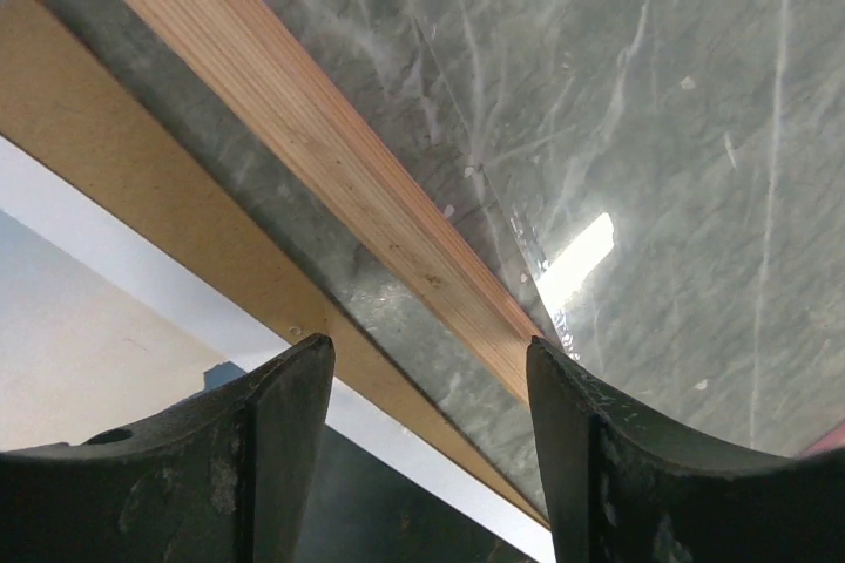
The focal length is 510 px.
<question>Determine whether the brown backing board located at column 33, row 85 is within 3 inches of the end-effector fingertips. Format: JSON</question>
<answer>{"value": false}</answer>
